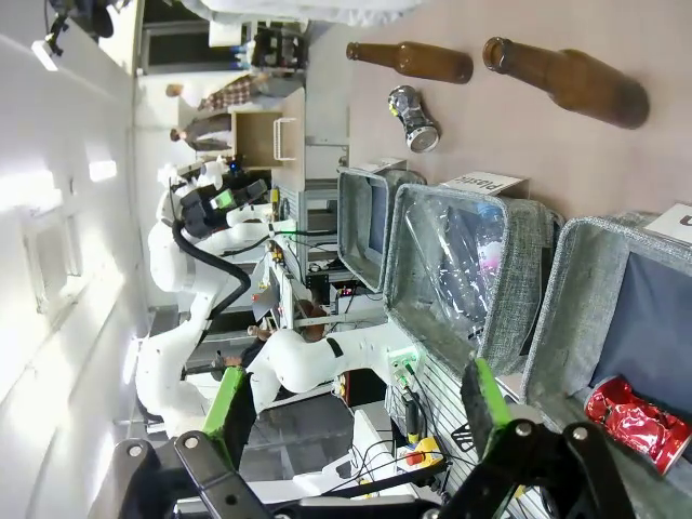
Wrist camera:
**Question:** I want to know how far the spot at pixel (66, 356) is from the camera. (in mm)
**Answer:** Approx. 2363 mm

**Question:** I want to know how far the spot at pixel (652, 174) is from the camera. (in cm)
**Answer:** Approx. 28.9 cm

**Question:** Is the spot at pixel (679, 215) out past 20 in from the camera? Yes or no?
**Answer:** No

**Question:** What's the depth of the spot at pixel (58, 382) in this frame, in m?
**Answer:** Approx. 2.115 m

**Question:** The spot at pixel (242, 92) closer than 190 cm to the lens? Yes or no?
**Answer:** No

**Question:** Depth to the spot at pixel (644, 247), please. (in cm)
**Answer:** Approx. 29.5 cm

